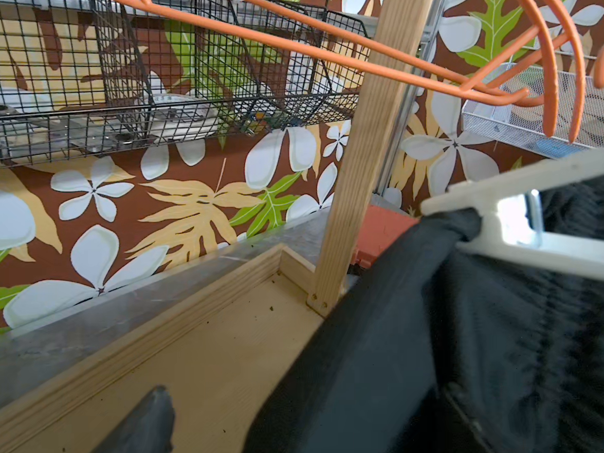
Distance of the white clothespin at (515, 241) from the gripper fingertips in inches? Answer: 2.8 inches
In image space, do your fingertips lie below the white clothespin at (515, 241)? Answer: yes
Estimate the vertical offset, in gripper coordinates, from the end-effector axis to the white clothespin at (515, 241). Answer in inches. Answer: up: 1.6 inches
